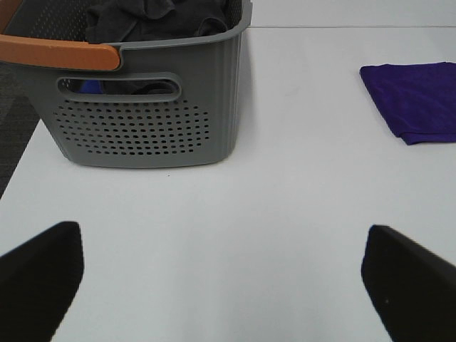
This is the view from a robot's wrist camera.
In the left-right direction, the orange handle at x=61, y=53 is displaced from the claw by 0.140 m left.
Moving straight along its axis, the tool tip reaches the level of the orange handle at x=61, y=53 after 0.219 m.
